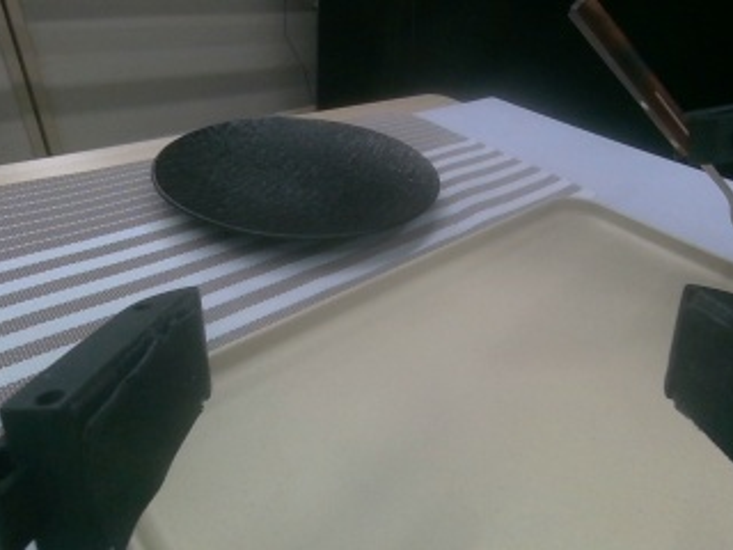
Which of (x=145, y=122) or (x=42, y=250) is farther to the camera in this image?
(x=145, y=122)

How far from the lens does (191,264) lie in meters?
0.30

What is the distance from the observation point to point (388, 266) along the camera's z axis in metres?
0.32

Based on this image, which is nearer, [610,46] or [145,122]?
[610,46]

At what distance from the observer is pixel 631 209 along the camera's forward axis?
0.42m

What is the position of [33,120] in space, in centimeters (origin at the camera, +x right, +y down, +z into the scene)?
(-85.4, -39.7, 130.1)

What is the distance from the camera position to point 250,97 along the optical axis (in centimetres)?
169.0

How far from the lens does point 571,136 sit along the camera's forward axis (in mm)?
566

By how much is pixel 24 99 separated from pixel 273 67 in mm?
741

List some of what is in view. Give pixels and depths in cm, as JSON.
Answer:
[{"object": "plate", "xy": [294, 175], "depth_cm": 39.7}, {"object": "bare tray", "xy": [450, 388], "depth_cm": 23.6}, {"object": "fork", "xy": [656, 104], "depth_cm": 23.6}]

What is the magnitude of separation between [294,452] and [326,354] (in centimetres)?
5.6

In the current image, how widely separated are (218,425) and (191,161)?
0.24 meters

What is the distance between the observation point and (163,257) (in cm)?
30.5

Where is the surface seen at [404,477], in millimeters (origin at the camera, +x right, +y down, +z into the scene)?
(15, 80, 196)

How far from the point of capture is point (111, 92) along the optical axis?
1399 mm

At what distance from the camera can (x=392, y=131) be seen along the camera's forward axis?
0.52 meters

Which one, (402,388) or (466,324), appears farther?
(466,324)

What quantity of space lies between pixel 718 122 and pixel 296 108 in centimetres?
174.2
